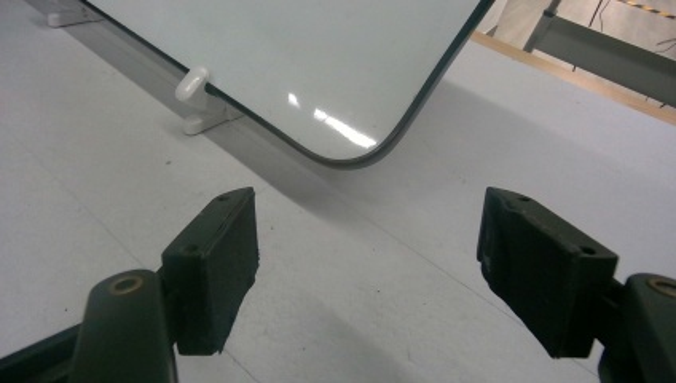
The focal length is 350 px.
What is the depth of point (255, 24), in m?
0.191
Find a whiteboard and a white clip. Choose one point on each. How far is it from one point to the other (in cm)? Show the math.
Whiteboard: at (327, 67), depth ≈ 17.4 cm
White clip: at (193, 96), depth ≈ 18.8 cm
Gap in the image plane ≈ 7.4 cm
Depth gap = 18.8 - 17.4 = 1.4 cm
Straight-line distance = √(gap in the image plane² + depth gap²) = √(7.4² + 1.4²) = 7.5 cm
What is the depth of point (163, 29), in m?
0.210
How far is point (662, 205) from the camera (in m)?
0.236
